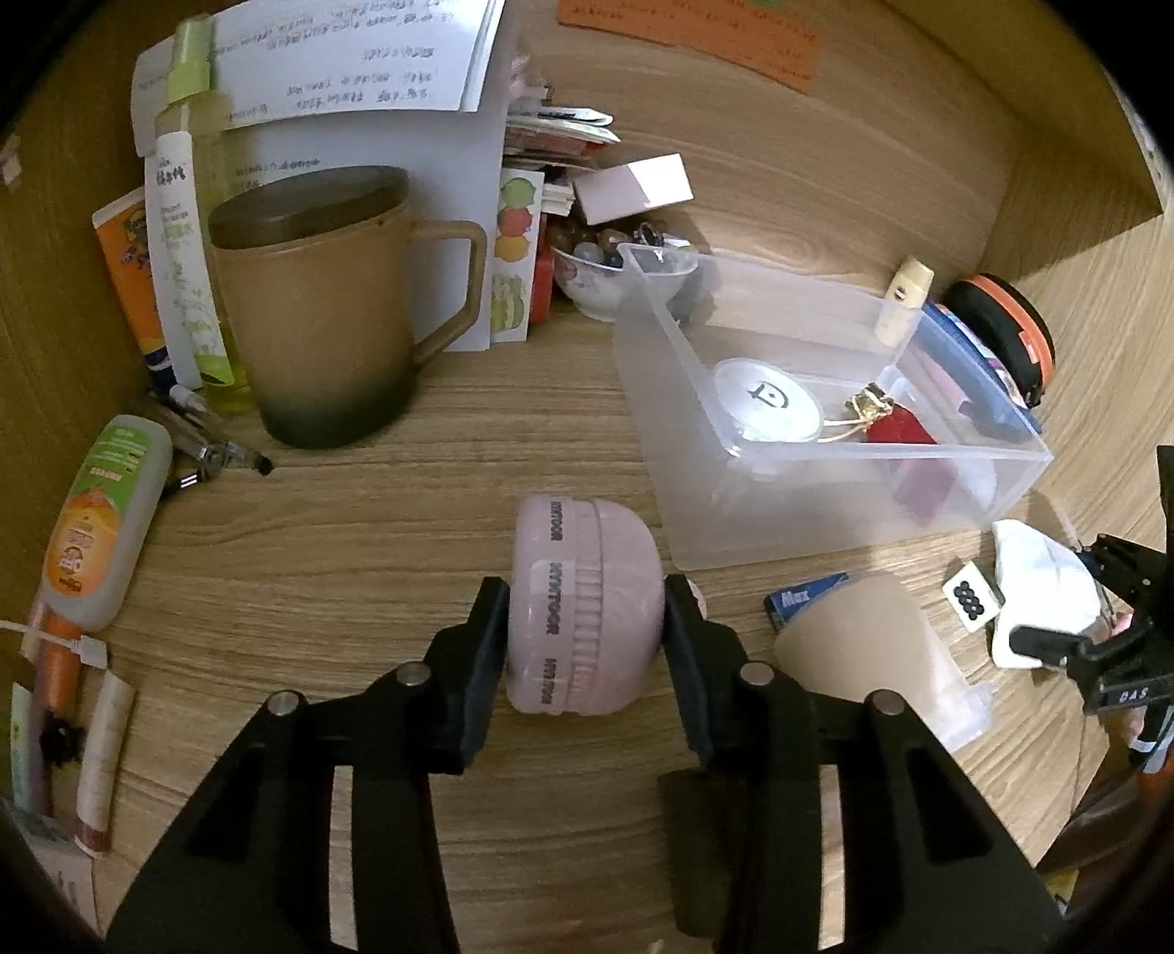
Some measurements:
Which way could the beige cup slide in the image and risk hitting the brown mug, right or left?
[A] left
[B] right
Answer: [A] left
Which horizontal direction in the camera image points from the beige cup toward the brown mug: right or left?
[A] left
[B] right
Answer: [A] left
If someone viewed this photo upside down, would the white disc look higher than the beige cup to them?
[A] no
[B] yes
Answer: [A] no
